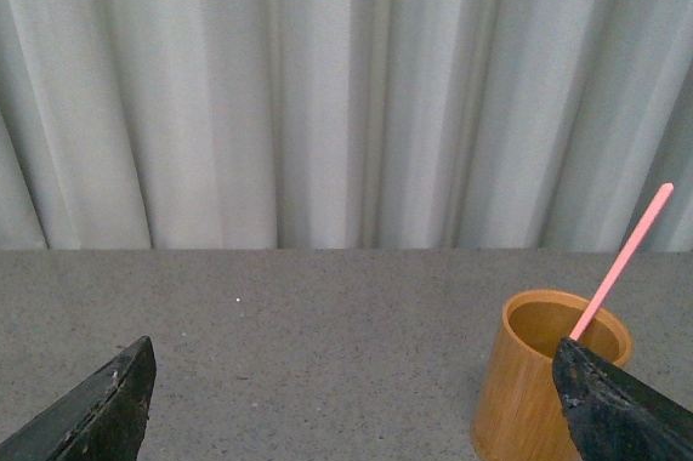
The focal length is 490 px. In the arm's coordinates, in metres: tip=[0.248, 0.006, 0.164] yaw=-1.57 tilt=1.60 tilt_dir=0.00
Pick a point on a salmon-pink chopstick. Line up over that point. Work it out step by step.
Salmon-pink chopstick: at (624, 261)
Where the gripper would land: below the picture
Offset right in the picture ≈ 0.208 m
Offset up in the picture ≈ 0.207 m
Picture right, in the arm's axes = (cos(yaw), sin(yaw)) = (cos(-1.57), sin(-1.57)) = (0.001, -1.000)
Picture up, in the arm's axes = (-sin(yaw), cos(yaw)) = (1.000, 0.001)
Move = offset right · picture right + offset up · picture up = 0.208 · (0.001, -1.000) + 0.207 · (1.000, 0.001) = (0.207, -0.208) m
New position = tip + move = (0.248, 0.006) + (0.207, -0.208) = (0.455, -0.202) m
Length of the move = √(0.207² + (-0.208)²) = 0.293 m
Lined up to begin with (within 0.02 m)? 0.293 ≥ 0.02, so no
